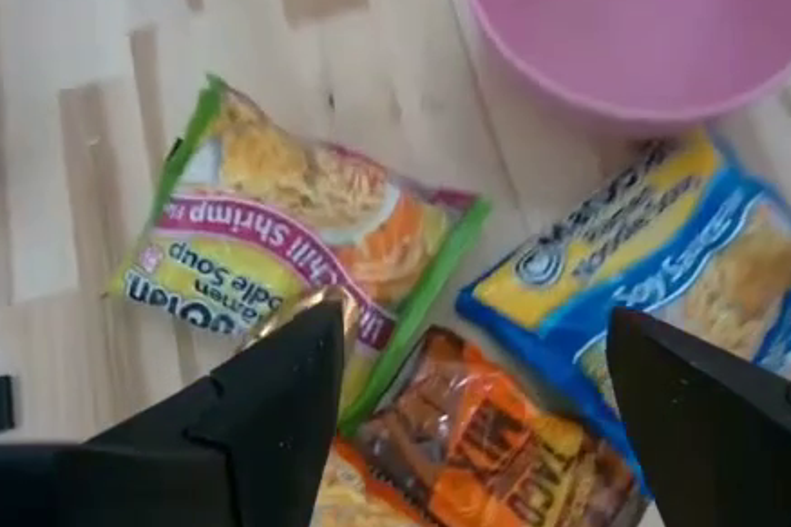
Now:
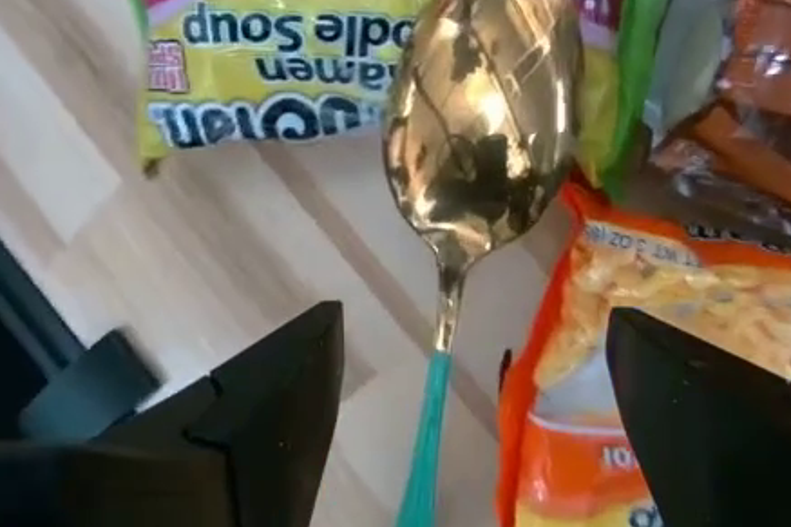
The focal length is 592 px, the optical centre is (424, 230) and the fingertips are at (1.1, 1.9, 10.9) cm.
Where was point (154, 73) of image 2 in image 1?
[142, 256]
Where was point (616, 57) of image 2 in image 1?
[373, 363]
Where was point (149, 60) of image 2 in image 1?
[143, 247]
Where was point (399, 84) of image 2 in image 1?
[259, 325]
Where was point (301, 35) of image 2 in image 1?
[224, 280]
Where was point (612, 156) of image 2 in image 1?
[349, 413]
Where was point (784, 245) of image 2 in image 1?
[416, 501]
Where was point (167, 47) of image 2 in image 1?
[156, 249]
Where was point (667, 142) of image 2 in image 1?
[375, 418]
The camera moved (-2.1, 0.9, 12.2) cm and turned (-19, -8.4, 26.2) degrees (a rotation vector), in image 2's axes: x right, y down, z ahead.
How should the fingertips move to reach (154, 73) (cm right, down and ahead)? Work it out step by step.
In image 1: (142, 256)
Lens distortion: small
Corrected for the turn = (142, 256) rotated by (19, 8.4, -26.2) degrees = (233, 166)
Disparity in y = 166 - 73 = 93 px
Pixels from centre = 166 - 230 = -64 px
Depth = (focal length × move down - pixels from centre × move ahead) / disparity = (592 × 0.9 - (-64) × 12.2) / 93 = (532.8 - (-780.8)) / 93 = 1313.6 / 93 = 14.1 cm
Right of the camera = (x - centre x) × depth / focal length = (154 - 424) × 14.1 / 592 = -6.4 cm
Down from the camera = (y - centre y) × depth / focal length = (73 - 230) × 14.1 / 592 = -3.7 cm
From the fingertips = (right, down, depth) - fingertips = (-6.4, -3.7, 14.1) - (1.1, 1.9, 10.9) = (-7.5, -5.6, 3.2) cm
If I closed now, would that point be between the fingertips? no
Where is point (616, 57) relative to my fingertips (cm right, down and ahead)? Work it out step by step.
In image 1: (373, 363)
Lens distortion: small
Corrected for the turn = (373, 363) rotated by (19, 8.4, -26.2) degrees = (477, 160)
Disparity in x = 477 - 616 = -139 px
Pixels from centre = 477 - 424 = 53 px
Depth = (focal length × move right - pixels from centre × move ahead) / disparity = (592 × (-2.1) - 53 × 12.2) / (-139) = (-1243.2 - 646.6) / (-139) = -1889.8 / (-139) = 13.6 cm
Right of the camera = (x - centre x) × depth / focal length = (616 - 424) × 13.6 / 592 = 4.4 cm
Down from the camera = (y - centre y) × depth / focal length = (57 - 230) × 13.6 / 592 = -4.0 cm
From the fingertips = (right, down, depth) - fingertips = (4.4, -4.0, 13.6) - (1.1, 1.9, 10.9) = (3.3, -5.9, 2.7) cm
If I closed now, would that point be between the fingertips? no
